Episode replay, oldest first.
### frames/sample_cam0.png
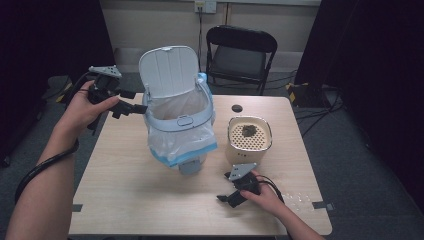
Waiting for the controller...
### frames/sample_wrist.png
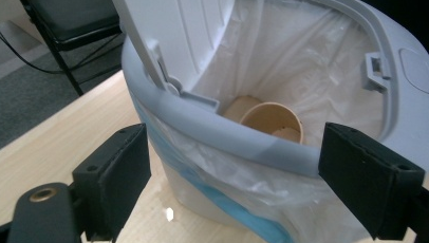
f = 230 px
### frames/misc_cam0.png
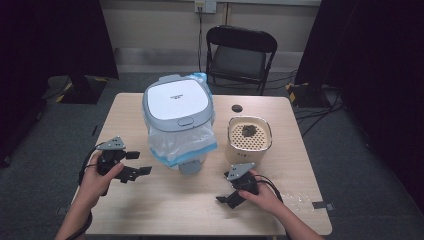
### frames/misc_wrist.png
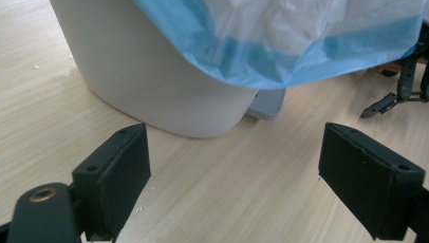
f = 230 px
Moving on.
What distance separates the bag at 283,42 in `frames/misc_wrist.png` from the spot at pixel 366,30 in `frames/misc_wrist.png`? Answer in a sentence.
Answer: It's about 4.2 centimeters.
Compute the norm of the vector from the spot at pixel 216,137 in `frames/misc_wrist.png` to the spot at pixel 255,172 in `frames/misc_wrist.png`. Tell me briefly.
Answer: ~5.1 centimeters
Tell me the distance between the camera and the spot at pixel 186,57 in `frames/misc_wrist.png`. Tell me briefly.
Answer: Depth: 10.2 centimeters.
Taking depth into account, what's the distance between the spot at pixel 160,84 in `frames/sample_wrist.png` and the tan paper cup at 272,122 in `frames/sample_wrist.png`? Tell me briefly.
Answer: Just about 20.5 centimeters.
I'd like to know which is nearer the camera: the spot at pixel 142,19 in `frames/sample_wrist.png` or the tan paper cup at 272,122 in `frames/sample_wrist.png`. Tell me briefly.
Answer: The spot at pixel 142,19 in `frames/sample_wrist.png`, it seems.
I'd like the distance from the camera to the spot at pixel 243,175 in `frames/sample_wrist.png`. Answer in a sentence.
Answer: That's 12.4 centimeters.
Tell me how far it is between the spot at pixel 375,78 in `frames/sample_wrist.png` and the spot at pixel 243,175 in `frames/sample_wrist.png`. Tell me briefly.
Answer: Just about 11.6 centimeters.
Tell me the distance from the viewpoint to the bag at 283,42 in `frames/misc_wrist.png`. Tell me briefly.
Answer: Depth: 10.1 centimeters.
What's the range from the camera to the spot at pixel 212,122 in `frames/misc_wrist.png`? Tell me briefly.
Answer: About 20.2 centimeters.
